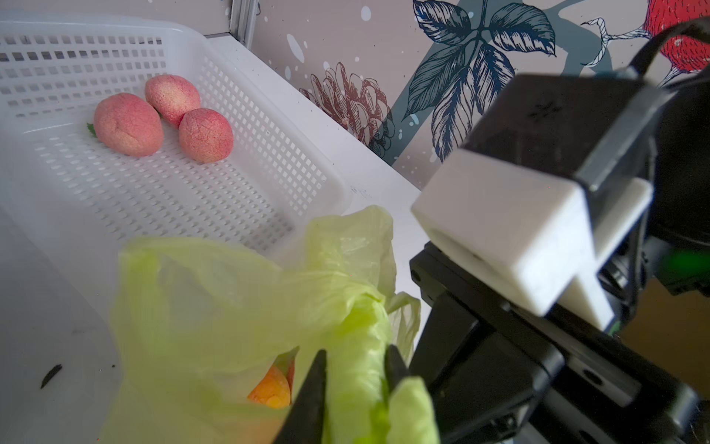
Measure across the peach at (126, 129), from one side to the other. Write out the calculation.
Real size ≈ 6.4 cm
Edge pixels: (116, 151), (142, 99)
Size in pixels = √((142 − 116)² + (151 − 99)²) = 58 px
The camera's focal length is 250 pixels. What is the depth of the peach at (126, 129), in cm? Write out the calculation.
Depth = focal length × real size / size in pixels = 250 × 6.4 / 58 = 27.6 cm
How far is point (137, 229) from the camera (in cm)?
28.2
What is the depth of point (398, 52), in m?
0.55
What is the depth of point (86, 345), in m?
0.22
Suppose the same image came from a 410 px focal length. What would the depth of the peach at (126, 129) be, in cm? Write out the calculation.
Depth = focal length × real size / size in pixels = 410 × 6.4 / 58 = 45.2 cm
